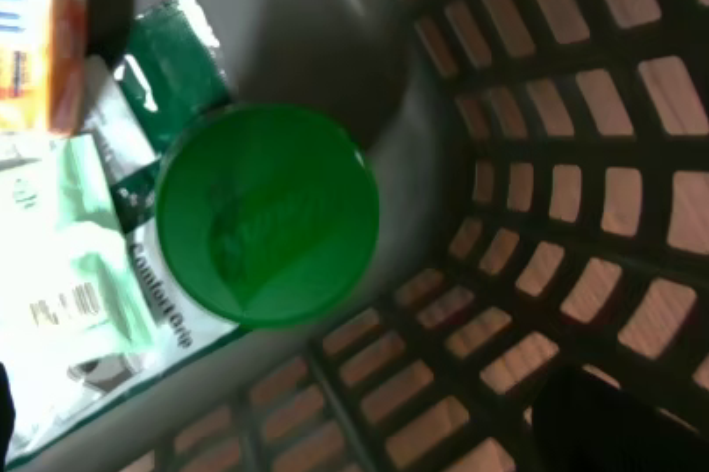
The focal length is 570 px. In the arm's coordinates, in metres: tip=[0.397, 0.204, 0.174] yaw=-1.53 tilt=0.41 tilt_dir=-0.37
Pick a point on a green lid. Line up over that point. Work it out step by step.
Green lid: at (269, 199)
Going straight down, the gripper lands at: (227, 293)
Error right in the picture ≈ 0.012 m
Error up in the picture ≈ 0.027 m
Picture right, in the arm's axes = (cos(yaw), sin(yaw)) = (cos(-1.53), sin(-1.53)) = (0.041, -0.999)
Picture up, in the arm's axes = (-sin(yaw), cos(yaw)) = (0.999, 0.041)
Move = error right × picture right + error up × picture up = 0.012 × (0.041, -0.999) + 0.027 × (0.999, 0.041) = (0.027, -0.011) m
Goal = tip + move = (0.397, 0.204) + (0.027, -0.011) = (0.424, 0.193) m
Length of the move = √(0.027² + (-0.011)²) = 0.029 m
Lined up to begin with (within 0.02 m)? 0.029 ≥ 0.02, so no
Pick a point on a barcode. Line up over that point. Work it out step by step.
Barcode: at (74, 306)
Going straight down, the gripper lands at: (227, 293)
Error right in the picture ≈ -0.051 m
Error up in the picture ≈ -0.020 m
Picture right, in the arm's axes = (cos(yaw), sin(yaw)) = (cos(-1.53), sin(-1.53)) = (0.041, -0.999)
Picture up, in the arm's axes = (-sin(yaw), cos(yaw)) = (0.999, 0.041)
Move = error right × picture right + error up × picture up = -0.051 × (0.041, -0.999) + (-0.020) × (0.999, 0.041) = (-0.022, 0.050) m
Goal = tip + move = (0.397, 0.204) + (-0.022, 0.050) = (0.375, 0.254) m
Length of the move = √((-0.022)² + 0.050²) = 0.055 m
Lined up to begin with (within 0.02 m)? 0.055 ≥ 0.02, so no
